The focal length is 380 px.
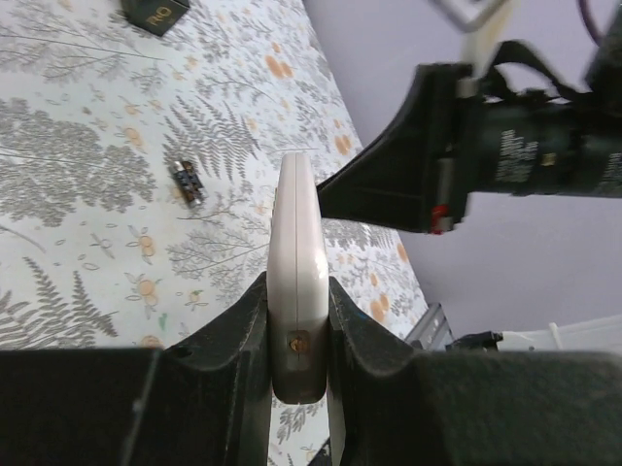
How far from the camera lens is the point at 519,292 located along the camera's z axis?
0.730 meters

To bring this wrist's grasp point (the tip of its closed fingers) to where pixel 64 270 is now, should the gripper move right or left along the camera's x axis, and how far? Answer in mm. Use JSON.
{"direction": "left", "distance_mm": 147}

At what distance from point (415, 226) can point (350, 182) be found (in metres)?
0.052

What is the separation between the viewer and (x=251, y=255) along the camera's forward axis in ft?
1.256

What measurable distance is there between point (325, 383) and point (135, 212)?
25.2cm

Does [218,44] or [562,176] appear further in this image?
[218,44]

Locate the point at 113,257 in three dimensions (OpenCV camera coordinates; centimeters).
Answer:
(-13.2, 1.5, 26.4)

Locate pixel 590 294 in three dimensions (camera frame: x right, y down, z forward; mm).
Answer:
(513, 104, 673)

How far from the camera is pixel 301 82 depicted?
647mm

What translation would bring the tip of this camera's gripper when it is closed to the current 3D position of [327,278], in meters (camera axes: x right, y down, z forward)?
(0.008, -0.007, -0.048)

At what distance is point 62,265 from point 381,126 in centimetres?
69.8

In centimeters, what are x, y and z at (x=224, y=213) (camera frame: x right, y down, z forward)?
(-7.8, -2.3, 37.3)

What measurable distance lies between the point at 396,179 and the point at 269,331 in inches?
6.73

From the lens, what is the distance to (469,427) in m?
0.030

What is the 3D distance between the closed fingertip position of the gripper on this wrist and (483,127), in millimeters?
136

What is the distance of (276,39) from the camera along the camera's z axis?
626mm

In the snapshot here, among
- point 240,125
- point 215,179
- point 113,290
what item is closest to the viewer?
point 113,290

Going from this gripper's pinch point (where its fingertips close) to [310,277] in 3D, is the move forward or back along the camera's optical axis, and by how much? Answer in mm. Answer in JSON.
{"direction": "back", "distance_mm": 52}

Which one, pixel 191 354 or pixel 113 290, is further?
pixel 113 290

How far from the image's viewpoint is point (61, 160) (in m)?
0.258

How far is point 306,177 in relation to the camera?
15.5 cm

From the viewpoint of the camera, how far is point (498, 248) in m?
0.734

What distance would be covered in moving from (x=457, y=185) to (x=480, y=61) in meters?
0.067

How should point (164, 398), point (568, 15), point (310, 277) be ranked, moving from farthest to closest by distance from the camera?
point (568, 15) → point (310, 277) → point (164, 398)

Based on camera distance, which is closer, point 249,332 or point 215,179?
point 249,332

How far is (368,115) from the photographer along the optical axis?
2.673ft

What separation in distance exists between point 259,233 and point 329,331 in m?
0.325
